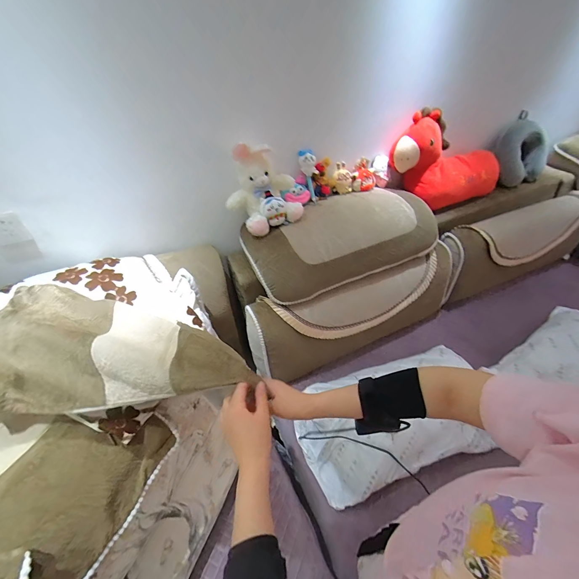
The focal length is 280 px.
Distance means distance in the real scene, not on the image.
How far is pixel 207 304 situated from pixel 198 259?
16.2 cm

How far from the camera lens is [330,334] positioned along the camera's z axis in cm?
105.6

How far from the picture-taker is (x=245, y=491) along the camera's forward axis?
351 mm

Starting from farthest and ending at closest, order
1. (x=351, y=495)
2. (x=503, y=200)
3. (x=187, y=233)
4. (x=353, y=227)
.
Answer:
(x=503, y=200)
(x=187, y=233)
(x=353, y=227)
(x=351, y=495)

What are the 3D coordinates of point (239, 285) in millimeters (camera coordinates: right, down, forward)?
(-176, -16, 1008)

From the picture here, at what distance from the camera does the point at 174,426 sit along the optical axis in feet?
2.107

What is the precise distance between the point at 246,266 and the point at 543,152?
67.58 inches

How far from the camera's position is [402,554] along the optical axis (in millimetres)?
344

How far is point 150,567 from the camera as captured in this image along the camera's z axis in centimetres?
61.0

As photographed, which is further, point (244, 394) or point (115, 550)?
point (115, 550)

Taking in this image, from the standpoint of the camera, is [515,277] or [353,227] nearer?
[353,227]

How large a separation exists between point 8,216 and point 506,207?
6.318 ft

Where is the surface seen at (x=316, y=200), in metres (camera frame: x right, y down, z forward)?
(0.105, -0.345, 1.098)

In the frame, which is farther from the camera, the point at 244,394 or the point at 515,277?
the point at 515,277

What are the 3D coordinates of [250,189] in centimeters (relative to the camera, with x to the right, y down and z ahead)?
(-13.1, -33.3, 94.8)

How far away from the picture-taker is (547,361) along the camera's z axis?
95.5 centimetres

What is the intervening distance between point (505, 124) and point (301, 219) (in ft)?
4.232

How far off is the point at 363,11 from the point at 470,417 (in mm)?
912

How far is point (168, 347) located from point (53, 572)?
1.232ft

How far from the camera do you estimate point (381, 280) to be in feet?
3.556

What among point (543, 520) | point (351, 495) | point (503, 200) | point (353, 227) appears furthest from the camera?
point (503, 200)

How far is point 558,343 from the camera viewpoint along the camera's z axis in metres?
0.992

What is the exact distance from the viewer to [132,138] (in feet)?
3.024
